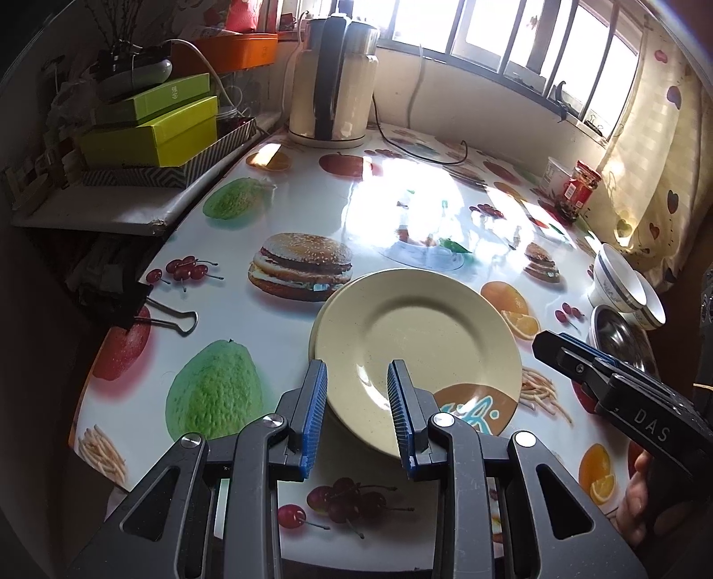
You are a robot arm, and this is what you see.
Q: Which has the larger distance to the camera, the spot at (247, 285) or the spot at (433, 109)?
A: the spot at (433, 109)
Q: Hey, which is nearer the camera, the spot at (228, 298) or the spot at (192, 359)?
A: the spot at (192, 359)
Q: depth of the spot at (362, 185)
A: about 13.6 inches
Q: For this image, is the camera closer to the spot at (449, 242) or not, when compared with the spot at (367, 506)?
A: no
Q: Not the pixel distance, the real one: how far is the spot at (247, 285) from the spot at (362, 185)?
A: about 8.4 inches
Q: What distance is there between the spot at (433, 109) and the spot at (228, 298)?
A: about 24.5 inches
